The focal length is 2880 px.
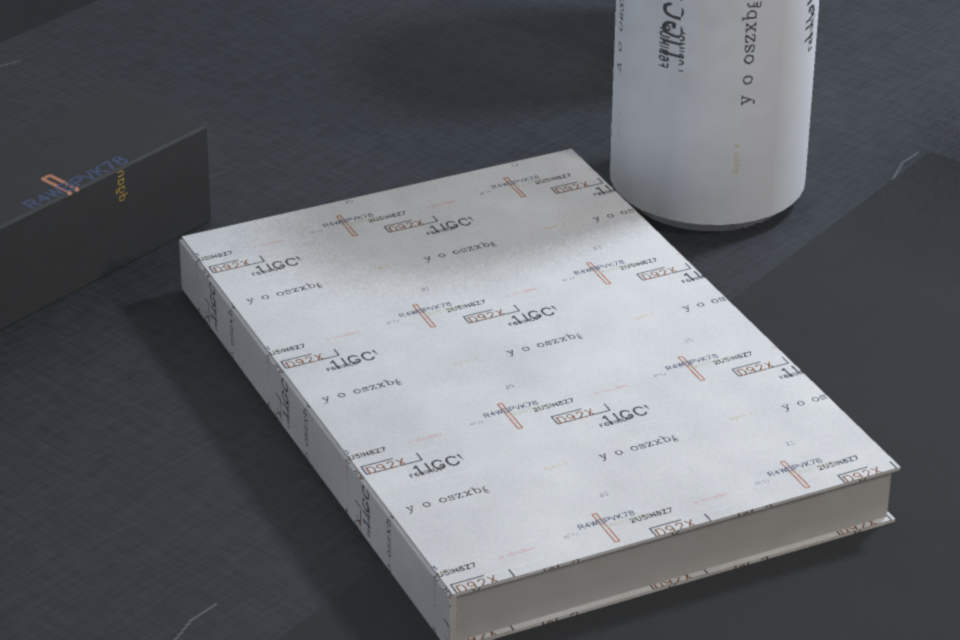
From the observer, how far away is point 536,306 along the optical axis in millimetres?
888

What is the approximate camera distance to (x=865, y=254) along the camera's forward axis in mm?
953

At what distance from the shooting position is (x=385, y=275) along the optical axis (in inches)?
35.54

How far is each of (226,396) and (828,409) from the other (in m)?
0.184

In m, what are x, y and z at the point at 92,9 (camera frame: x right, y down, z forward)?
(-0.149, -0.119, 1.106)

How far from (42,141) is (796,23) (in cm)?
24.8

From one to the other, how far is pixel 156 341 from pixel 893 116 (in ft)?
0.966

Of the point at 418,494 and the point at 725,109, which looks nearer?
the point at 418,494

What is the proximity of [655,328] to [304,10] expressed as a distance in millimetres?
287

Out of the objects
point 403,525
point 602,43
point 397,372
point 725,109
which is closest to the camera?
point 403,525

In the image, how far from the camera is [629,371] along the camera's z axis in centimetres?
85.7

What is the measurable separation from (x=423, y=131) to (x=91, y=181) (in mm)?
151

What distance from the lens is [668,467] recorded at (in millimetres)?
815

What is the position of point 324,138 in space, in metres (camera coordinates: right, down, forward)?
(-0.055, -0.064, 1.020)

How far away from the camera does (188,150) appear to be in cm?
94.8

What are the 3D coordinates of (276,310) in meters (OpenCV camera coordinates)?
(-0.063, -0.003, 0.885)

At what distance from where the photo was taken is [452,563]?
0.776 m

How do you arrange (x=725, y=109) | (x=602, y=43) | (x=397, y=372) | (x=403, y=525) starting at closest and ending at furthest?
(x=403, y=525) < (x=397, y=372) < (x=725, y=109) < (x=602, y=43)

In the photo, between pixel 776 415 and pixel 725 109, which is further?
pixel 725 109

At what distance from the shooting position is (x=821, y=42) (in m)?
1.087

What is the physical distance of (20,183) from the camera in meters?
0.917

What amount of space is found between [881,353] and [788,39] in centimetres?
10.8

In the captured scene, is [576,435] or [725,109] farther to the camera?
[725,109]
